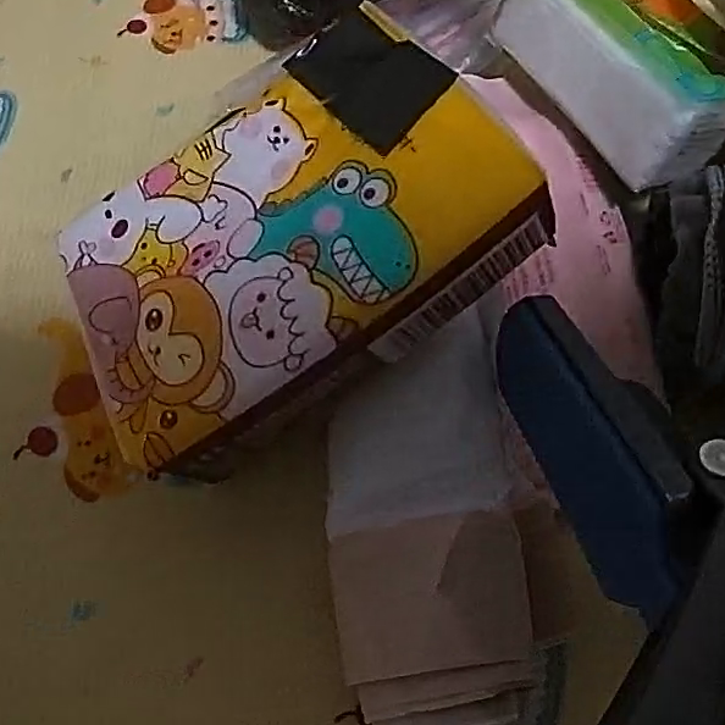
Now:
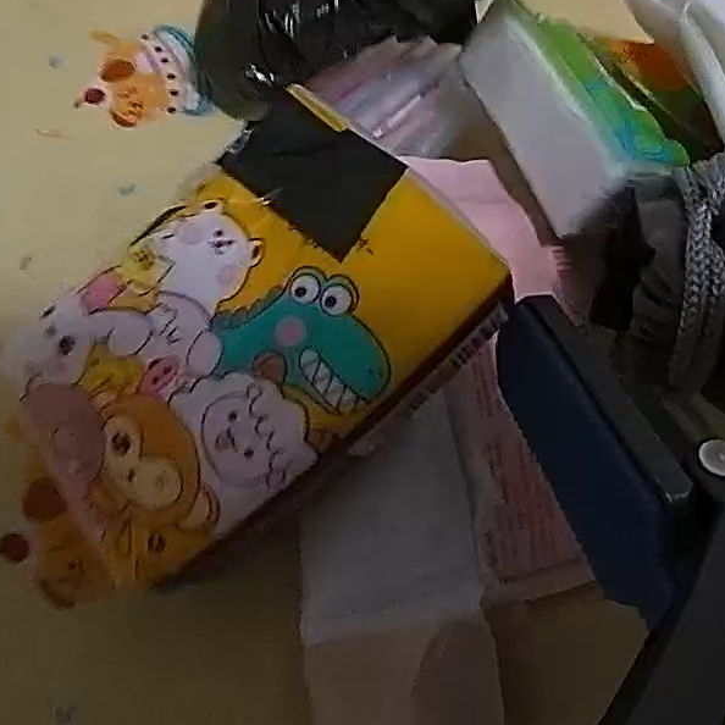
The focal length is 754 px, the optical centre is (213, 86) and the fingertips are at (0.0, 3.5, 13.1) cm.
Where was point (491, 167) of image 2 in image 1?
[524, 98]
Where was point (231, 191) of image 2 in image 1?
[291, 91]
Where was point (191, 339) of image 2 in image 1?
[235, 226]
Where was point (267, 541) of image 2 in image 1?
[290, 436]
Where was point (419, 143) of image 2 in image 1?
[458, 62]
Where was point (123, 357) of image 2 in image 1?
[171, 241]
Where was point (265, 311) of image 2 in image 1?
[307, 200]
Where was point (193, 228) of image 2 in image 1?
[253, 123]
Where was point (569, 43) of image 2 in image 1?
out of view
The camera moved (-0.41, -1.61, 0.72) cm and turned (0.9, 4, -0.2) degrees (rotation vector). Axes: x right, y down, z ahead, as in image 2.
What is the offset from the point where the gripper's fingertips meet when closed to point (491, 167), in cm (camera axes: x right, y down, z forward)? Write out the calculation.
Same point in image 1: (524, 98)
Lens distortion: too large to triangulate
Depth by eye ≈ 15.8 cm
Right of the camera ≈ 6.1 cm
Down from the camera ≈ 1.8 cm
Offset = (right, down, depth) − fingertips = (6.1, 1.8, 15.8) − (0.0, 3.5, 13.1) = (6.1, -1.7, 2.7) cm
If I closed now, would that point be between the fingertips? no
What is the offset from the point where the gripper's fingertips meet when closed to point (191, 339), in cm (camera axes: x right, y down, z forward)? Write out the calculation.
Same point in image 1: (235, 226)
Lens distortion: too large to triangulate
Depth by eye ≈ 11.1 cm
Right of the camera ≈ -0.3 cm
Down from the camera ≈ 3.9 cm
Offset = (right, down, depth) − fingertips = (-0.3, 3.9, 11.1) − (0.0, 3.5, 13.1) = (-0.3, 0.4, -2.0) cm
If I closed now, would that point be between the fingertips? yes
